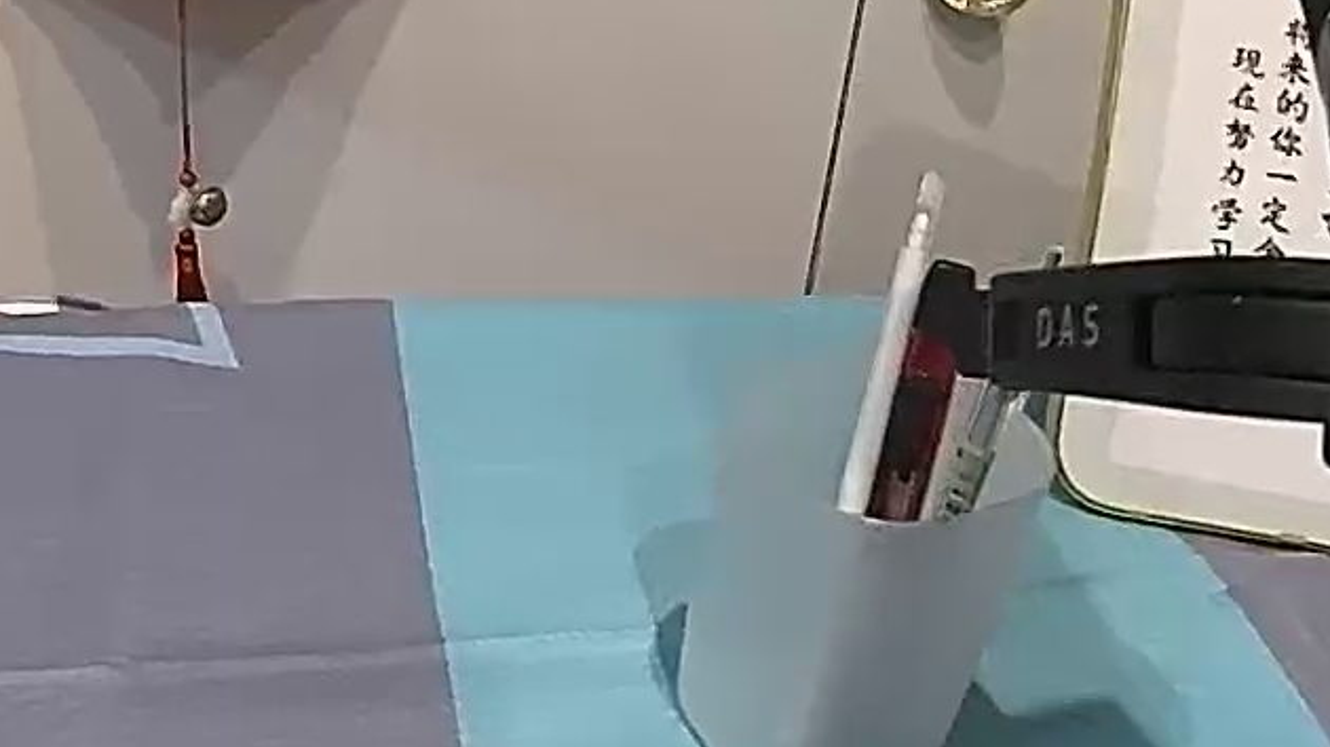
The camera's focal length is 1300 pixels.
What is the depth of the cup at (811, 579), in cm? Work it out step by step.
Actual size ≈ 6.9 cm
Opposite edges: (707, 541), (987, 645)
Size in the image = √((987 − 707)² + (645 − 541)²) = 299 px
Depth = focal length × actual size ÷ size in the image = 1300 × 6.9 ÷ 299 = 30.0 cm
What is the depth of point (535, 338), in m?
0.475
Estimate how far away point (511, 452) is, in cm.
41.8
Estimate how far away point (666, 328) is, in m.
0.493
